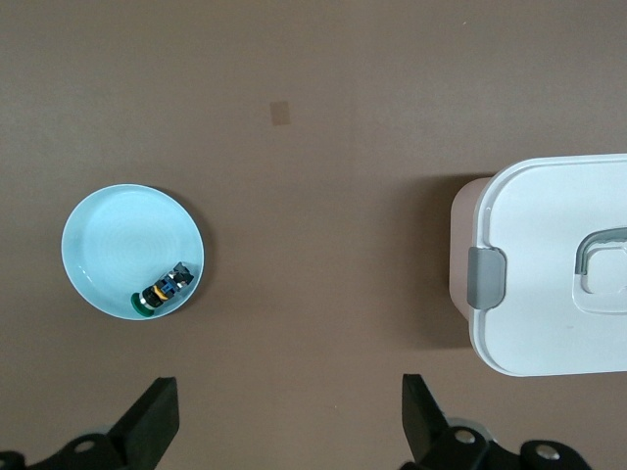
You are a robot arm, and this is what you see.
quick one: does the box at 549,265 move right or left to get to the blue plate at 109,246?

left

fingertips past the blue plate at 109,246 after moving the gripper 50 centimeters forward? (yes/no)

Yes.

